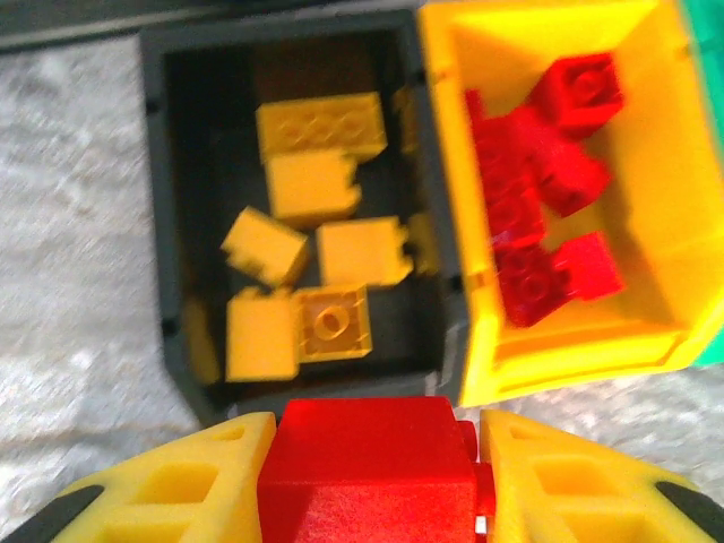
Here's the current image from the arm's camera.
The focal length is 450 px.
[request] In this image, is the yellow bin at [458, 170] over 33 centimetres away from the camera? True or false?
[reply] false
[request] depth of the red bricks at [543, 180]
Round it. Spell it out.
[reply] twenty-four centimetres
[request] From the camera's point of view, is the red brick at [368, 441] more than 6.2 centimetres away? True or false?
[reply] true
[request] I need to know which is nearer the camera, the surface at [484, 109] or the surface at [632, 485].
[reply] the surface at [632, 485]
